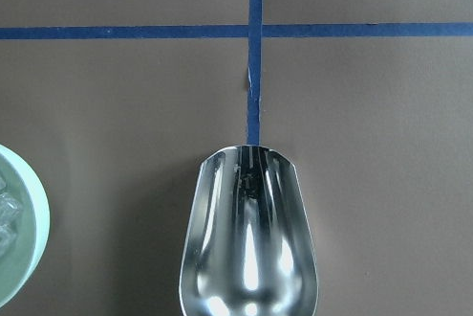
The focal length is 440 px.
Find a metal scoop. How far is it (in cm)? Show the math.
Pixel: (247, 281)
Edges: (184, 250), (312, 250)
Size in the image = 312 - 184 = 128 px
True size ~ 9.4 cm
Distance = focal length * true size / size in the image = 440 * 9.4 / 128 = 32.3 cm
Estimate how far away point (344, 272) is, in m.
0.343
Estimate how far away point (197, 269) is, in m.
0.325
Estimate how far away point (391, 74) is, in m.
0.336
